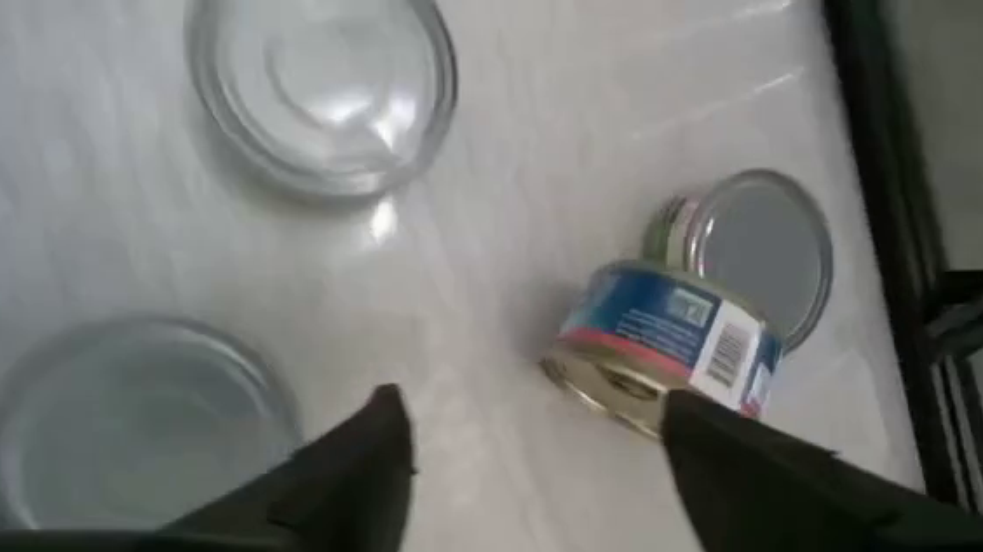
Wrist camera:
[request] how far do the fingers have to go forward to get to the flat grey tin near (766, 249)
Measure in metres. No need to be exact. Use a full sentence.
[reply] The flat grey tin near (766, 249) lies ahead of the gripper tips, along the gripper axis, by 0.13 m.
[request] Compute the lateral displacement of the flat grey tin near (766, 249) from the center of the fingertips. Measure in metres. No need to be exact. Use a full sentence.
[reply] The left/right gap between the gripper fingers and the flat grey tin near (766, 249) measures 0.10 m to the right.
